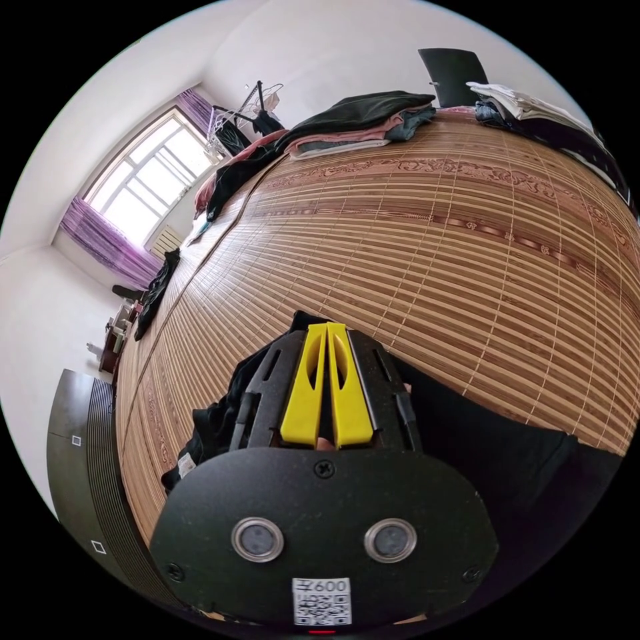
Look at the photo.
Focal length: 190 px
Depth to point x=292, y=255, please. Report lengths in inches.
12.7
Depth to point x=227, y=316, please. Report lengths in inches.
13.5
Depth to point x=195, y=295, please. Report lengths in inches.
18.5
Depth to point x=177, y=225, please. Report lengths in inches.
120.7
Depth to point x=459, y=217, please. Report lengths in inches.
7.4
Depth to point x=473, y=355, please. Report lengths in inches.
5.7
